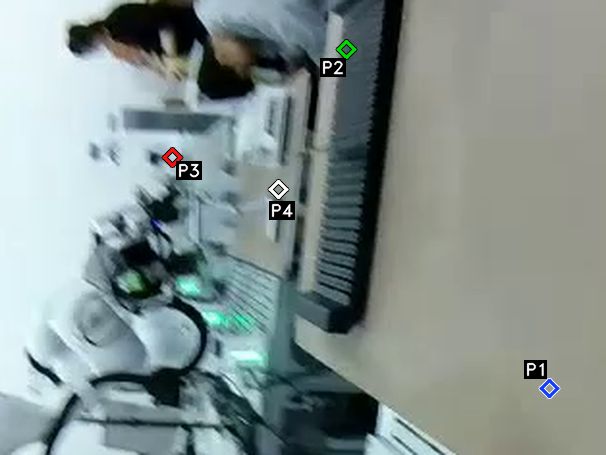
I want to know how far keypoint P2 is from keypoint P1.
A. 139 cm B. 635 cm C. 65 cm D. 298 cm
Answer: C. 65 cm
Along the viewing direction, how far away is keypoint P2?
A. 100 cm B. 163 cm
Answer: A. 100 cm
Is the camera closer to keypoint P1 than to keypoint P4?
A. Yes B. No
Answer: A. Yes
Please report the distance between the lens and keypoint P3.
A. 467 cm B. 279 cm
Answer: A. 467 cm
